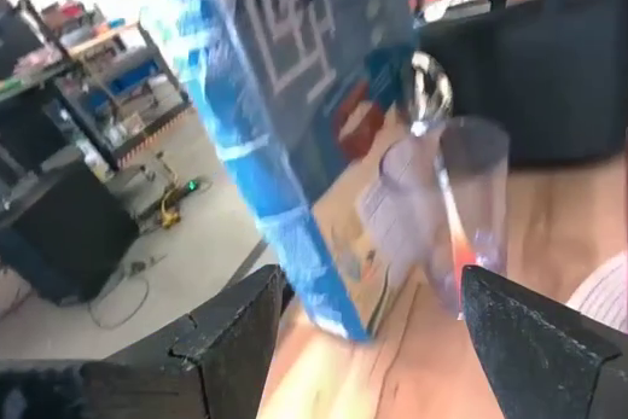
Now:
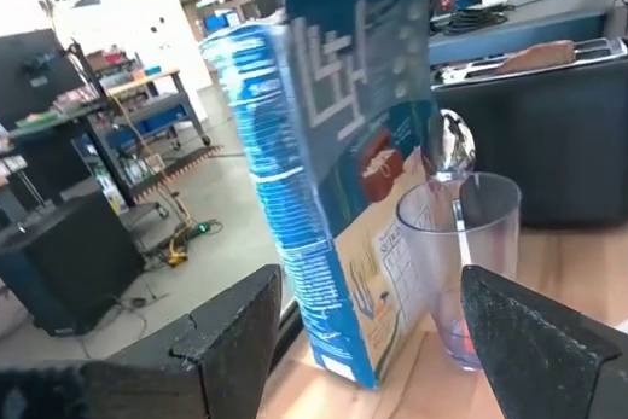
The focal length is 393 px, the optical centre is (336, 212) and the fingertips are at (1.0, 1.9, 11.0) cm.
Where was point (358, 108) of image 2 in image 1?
[327, 62]
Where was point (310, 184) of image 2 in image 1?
[278, 152]
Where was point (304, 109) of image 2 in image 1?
[263, 73]
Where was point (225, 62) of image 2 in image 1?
[165, 27]
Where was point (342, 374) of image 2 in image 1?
[336, 332]
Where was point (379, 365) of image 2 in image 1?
[372, 320]
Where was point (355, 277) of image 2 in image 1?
[338, 242]
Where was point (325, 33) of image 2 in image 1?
out of view
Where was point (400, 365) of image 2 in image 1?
[394, 317]
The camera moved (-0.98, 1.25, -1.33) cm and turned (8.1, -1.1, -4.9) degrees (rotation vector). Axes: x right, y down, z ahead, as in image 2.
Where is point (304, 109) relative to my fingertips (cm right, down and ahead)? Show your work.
In image 1: (263, 73)
Lens distortion: small
Without the rotation = (263, 73) rotated by (-8.1, 1.1, 4.9) degrees = (283, 128)
Parallax in x = 283 - 304 = -21 px
Pixels from centre = 283 - 336 = -53 px
Depth = (focal length * move right - pixels from centre * move ahead) / parallax = (393 * (-0.98) - (-53) * (-1.33)) / (-21) = (-385.14 - 70.49) / (-21) = -455.63 / (-21) = 21.7 cm
Right of the camera = (x - centre x) * depth / focal length = (304 - 336) * 21.7 / 393 = -1.8 cm
Down from the camera = (y - centre y) * depth / focal length = (109 - 212) * 21.7 / 393 = -5.7 cm
Offset = (right, down, depth) - fingertips = (-1.8, -5.7, 21.7) - (1.0, 1.9, 11.0) = (-2.8, -7.6, 10.7) cm
Would the fingertips close on that exact spot? no
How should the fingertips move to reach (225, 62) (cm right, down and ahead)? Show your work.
In image 1: (165, 27)
Lens distortion: small
Without the rotation = (165, 27) rotated by (-8.1, 1.1, 4.9) degrees = (196, 80)
Parallax in x = 196 - 225 = -29 px
Pixels from centre = 196 - 336 = -140 px
Depth = (focal length * move right - pixels from centre * move ahead) / parallax = (393 * (-0.98) - (-140) * (-1.33)) / (-29) = (-385.14 - 186.2) / (-29) = -571.34 / (-29) = 19.7 cm
Right of the camera = (x - centre x) * depth / focal length = (225 - 336) * 19.7 / 393 = -5.6 cm
Down from the camera = (y - centre y) * depth / focal length = (62 - 212) * 19.7 / 393 = -7.5 cm
Offset = (right, down, depth) - fingertips = (-5.6, -7.5, 19.7) - (1.0, 1.9, 11.0) = (-6.6, -9.4, 8.7) cm
Would the fingertips close on that exact spot? no
